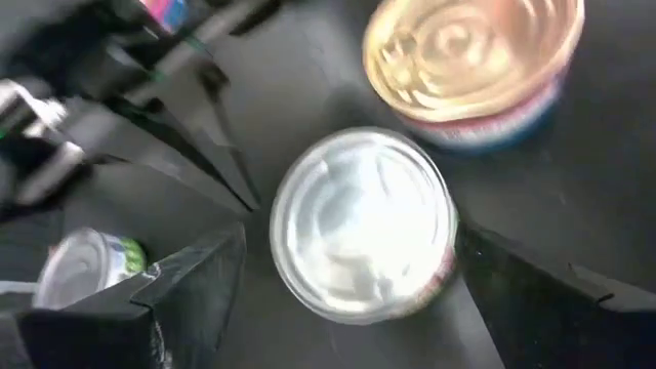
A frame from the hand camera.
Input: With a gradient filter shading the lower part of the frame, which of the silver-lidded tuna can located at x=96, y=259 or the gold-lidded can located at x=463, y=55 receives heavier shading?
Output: the silver-lidded tuna can
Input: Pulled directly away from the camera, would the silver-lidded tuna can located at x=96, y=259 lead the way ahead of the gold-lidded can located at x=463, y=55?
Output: yes
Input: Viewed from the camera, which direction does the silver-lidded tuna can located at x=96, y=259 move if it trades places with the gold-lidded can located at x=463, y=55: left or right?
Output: right
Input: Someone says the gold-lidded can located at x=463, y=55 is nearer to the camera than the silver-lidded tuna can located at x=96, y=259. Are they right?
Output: yes
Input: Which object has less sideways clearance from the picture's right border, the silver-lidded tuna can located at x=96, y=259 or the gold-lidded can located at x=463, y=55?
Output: the gold-lidded can
